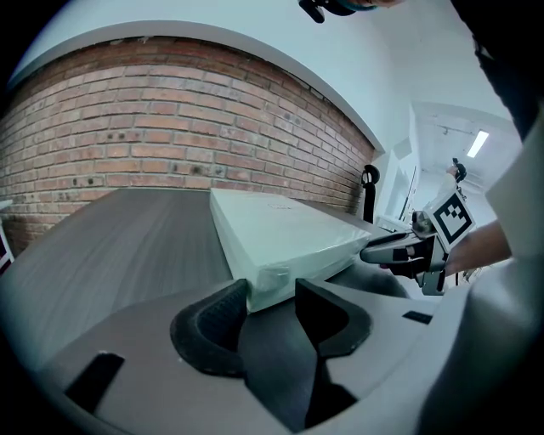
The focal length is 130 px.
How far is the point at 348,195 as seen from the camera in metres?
1.103

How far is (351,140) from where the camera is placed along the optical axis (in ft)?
2.838

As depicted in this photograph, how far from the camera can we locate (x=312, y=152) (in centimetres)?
73.0

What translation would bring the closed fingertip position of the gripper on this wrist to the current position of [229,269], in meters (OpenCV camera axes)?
(-0.067, 0.018, 0.050)

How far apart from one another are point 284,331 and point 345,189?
119.5cm

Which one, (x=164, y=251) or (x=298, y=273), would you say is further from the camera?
(x=164, y=251)

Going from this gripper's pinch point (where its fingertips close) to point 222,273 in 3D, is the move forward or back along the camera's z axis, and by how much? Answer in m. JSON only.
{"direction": "forward", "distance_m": 0.039}

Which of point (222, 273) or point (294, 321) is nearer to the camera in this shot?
point (294, 321)

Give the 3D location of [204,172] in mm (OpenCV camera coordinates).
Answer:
(-295, -193, 498)

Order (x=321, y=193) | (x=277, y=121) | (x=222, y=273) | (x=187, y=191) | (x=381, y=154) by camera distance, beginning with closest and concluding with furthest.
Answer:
(x=222, y=273), (x=187, y=191), (x=277, y=121), (x=321, y=193), (x=381, y=154)

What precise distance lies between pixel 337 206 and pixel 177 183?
3.815 feet

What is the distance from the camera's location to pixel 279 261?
11.0 cm

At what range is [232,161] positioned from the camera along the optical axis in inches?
21.25

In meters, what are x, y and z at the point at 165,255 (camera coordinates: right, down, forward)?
(-0.152, 0.055, 0.146)

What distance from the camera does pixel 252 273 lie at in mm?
106

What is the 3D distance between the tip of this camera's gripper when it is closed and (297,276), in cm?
2.4

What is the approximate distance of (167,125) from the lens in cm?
35.1

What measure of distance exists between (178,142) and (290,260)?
1.937 ft

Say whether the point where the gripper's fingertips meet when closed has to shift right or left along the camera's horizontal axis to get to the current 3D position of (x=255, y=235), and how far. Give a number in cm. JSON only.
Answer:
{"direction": "left", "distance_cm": 2.7}

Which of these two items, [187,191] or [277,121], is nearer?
[187,191]

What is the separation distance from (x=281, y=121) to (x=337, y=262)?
0.686m

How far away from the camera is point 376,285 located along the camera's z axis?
0.175m

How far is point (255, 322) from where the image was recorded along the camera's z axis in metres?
0.101

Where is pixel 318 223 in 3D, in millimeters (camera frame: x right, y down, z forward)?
(75, 10, 204)

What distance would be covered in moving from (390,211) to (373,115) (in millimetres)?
1856

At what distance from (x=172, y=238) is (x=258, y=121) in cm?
60.0

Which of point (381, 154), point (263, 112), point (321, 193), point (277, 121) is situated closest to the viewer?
point (263, 112)
